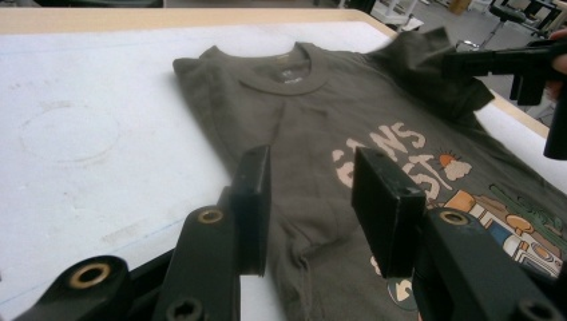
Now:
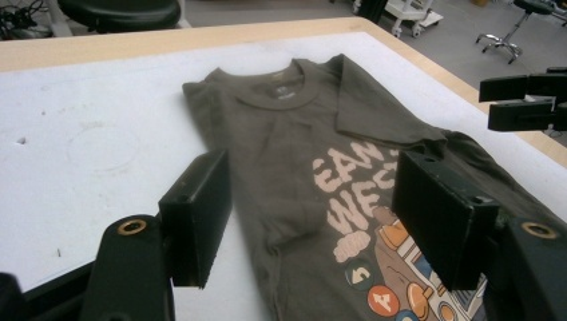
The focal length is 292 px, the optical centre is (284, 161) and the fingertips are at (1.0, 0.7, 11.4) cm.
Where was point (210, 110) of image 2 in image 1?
[208, 90]
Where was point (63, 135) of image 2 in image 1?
[16, 116]
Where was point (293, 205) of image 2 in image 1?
[318, 203]
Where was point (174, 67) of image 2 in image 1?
[161, 44]
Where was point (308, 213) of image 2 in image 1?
[338, 213]
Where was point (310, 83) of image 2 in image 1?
[318, 68]
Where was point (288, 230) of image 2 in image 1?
[316, 236]
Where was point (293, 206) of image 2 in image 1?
[319, 205]
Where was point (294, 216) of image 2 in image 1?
[322, 217]
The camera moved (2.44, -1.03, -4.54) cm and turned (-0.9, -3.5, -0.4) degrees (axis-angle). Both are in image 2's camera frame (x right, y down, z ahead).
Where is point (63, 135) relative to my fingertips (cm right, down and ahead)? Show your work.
Same point in image 1: (16, 116)
Lens distortion: small
With the camera's turn undone = (16, 116) rotated by (0.9, 3.5, 0.4) degrees = (47, 112)
Disparity in y = 112 - 135 = -23 px
Pixels from centre = 112 - 161 = -49 px
Depth = (focal length * move down - pixels from centre * move ahead) / disparity = (292 * (-1.03) - (-49) * (-4.54)) / (-23) = (-300.76 - 222.46) / (-23) = -523.22 / (-23) = 22.7 cm
Right of the camera ~ -17.4 cm
Down from the camera ~ -2.0 cm
From the fingertips = (right, down, depth) - fingertips = (-17.4, -2.0, 22.7) - (1.0, 0.7, 11.4) = (-18.4, -2.7, 11.3) cm
Would the fingertips close on that exact spot? no
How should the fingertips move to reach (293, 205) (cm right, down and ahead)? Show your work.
Same point in image 1: (318, 203)
Lens distortion: small
With the camera's turn undone = (318, 203) rotated by (0.9, 3.5, 0.4) degrees = (336, 199)
Disparity in x = 336 - 293 = 43 px
Pixels from centre = 336 - 284 = 52 px
Depth = (focal length * move right - pixels from centre * move ahead) / disparity = (292 * 2.44 - 52 * (-4.54)) / 43 = (712.48 - (-236.08)) / 43 = 948.56 / 43 = 22.1 cm
Right of the camera = (x - centre x) * depth / focal length = (293 - 284) * 22.1 / 292 = 0.7 cm
Down from the camera = (y - centre y) * depth / focal length = (205 - 161) * 22.1 / 292 = 3.3 cm
From the fingertips = (right, down, depth) - fingertips = (0.7, 3.3, 22.1) - (1.0, 0.7, 11.4) = (-0.3, 2.6, 10.7) cm
Would the fingertips close on that exact spot? no
